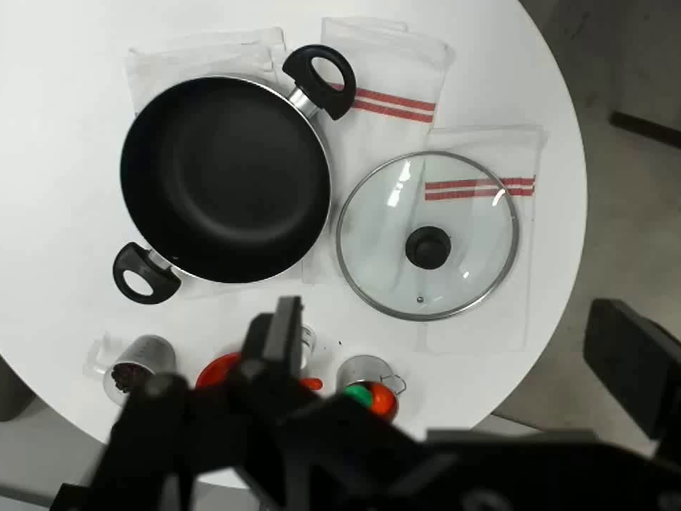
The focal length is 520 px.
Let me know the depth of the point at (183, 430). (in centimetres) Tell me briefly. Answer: The point at (183, 430) appears at a camera distance of 9.6 centimeters.
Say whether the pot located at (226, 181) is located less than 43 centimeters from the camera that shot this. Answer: No
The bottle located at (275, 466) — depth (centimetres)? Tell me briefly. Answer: There isn't a bottle in this view.
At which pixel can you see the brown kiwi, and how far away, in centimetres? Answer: I don't see a brown kiwi.
